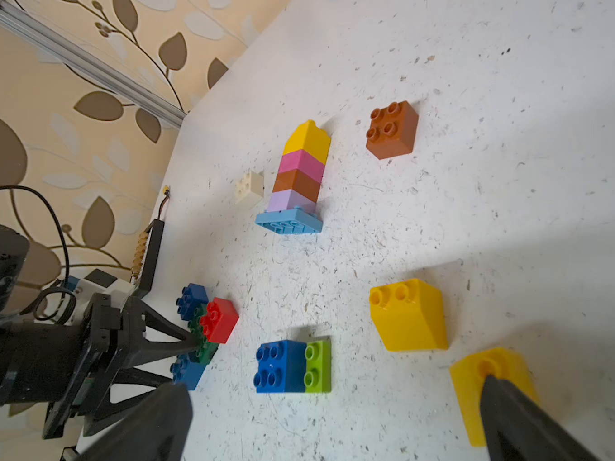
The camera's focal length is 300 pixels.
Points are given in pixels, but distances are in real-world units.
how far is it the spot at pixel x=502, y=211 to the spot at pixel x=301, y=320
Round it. 17 cm
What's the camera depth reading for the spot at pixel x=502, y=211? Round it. 17 cm
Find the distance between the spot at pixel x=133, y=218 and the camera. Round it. 76 cm
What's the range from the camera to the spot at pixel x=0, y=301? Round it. 23 cm
